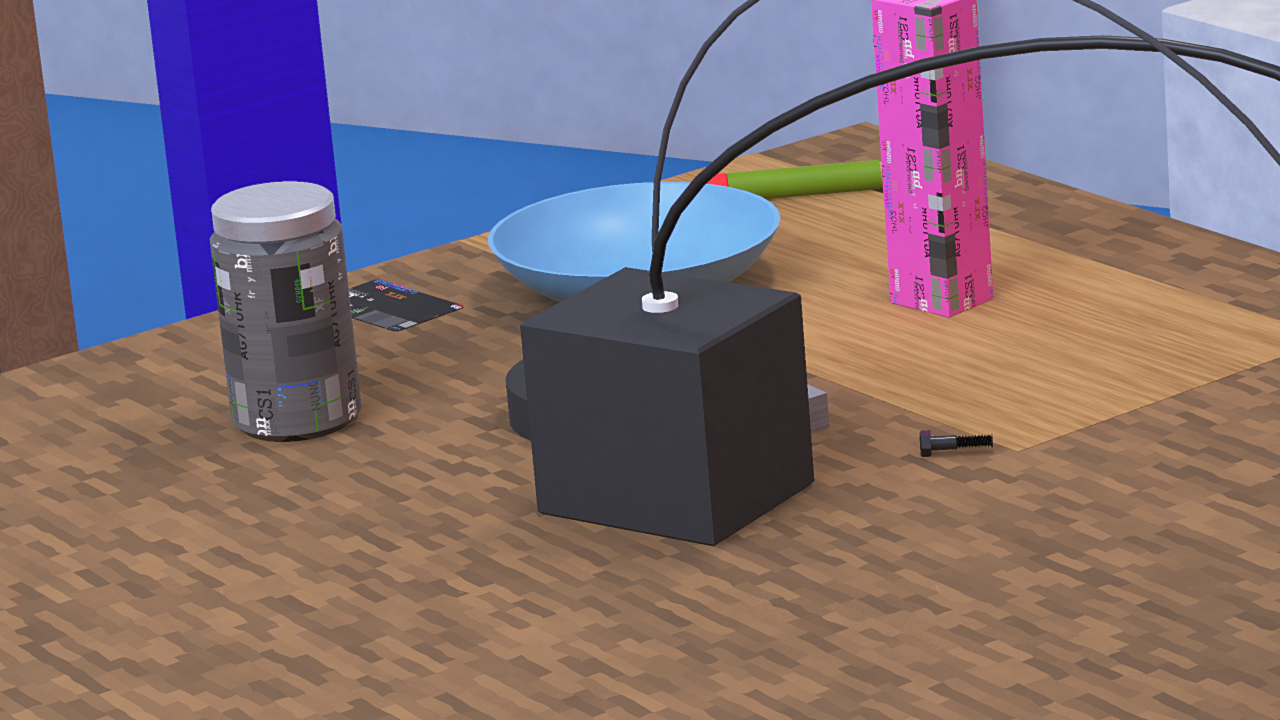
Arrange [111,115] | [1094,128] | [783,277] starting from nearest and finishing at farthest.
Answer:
[783,277] → [1094,128] → [111,115]

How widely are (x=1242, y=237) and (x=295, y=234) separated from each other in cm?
230.6

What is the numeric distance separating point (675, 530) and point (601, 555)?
4.1 centimetres

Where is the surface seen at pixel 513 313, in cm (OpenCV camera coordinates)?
(-7.6, -2.8, 265.7)

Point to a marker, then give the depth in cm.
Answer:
[806,179], 281.3 cm

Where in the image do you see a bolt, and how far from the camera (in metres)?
[950, 442], 2.379 metres

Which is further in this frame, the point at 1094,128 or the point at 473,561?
the point at 1094,128

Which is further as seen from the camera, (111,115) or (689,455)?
(111,115)

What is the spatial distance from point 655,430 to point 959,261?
36.1 centimetres

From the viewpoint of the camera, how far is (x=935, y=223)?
2.571 meters

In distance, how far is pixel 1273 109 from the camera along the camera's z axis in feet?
14.780

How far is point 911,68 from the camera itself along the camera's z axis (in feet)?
7.201

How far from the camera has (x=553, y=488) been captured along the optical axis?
2.336 meters

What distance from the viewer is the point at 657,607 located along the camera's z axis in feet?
7.280

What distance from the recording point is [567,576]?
2266 mm

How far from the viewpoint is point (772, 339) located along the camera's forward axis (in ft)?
7.560

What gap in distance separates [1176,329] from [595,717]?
0.576 m

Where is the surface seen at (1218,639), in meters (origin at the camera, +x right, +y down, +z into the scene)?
(0.277, 0.134, 2.128)

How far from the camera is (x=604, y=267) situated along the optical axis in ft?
8.889
